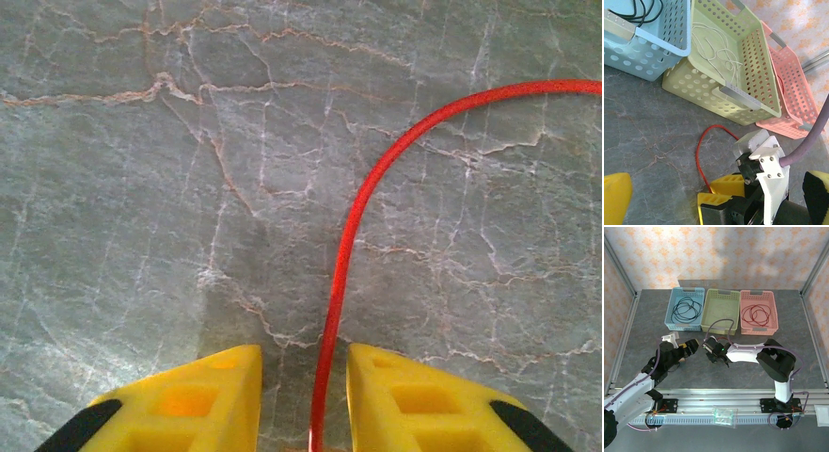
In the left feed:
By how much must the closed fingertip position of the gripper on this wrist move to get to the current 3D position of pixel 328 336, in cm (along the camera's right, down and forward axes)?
(0.6, -0.6, 0.2)

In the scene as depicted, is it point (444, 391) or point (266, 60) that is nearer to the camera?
point (444, 391)

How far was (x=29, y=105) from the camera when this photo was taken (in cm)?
9.7

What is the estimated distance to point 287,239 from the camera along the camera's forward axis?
0.098m

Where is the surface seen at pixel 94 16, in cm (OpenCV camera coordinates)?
(-5.8, -5.7, 10.0)

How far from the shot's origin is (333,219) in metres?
0.098

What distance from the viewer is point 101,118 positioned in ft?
0.321

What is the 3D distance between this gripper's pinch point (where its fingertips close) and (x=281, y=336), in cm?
0.9

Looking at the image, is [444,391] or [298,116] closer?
[444,391]

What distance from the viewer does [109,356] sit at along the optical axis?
0.093 metres

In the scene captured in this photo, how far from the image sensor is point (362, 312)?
0.318 feet

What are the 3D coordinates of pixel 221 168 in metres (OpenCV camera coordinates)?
(-0.023, -0.015, 0.098)

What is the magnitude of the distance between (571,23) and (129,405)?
0.476ft

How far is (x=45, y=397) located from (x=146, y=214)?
5.2cm

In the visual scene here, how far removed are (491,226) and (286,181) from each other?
5.7 centimetres

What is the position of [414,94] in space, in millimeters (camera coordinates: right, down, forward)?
(30, -36, 102)

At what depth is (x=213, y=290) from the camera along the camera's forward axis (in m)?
0.096

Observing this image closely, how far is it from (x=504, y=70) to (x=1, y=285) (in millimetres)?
148

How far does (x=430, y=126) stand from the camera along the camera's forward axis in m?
0.101

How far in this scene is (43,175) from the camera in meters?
0.096

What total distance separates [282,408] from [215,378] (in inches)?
1.21

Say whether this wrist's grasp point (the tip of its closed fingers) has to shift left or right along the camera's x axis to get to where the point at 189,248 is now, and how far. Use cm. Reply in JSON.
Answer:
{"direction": "left", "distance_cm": 3.1}

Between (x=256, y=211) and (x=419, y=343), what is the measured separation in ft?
0.182

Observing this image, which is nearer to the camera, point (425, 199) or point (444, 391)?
point (444, 391)
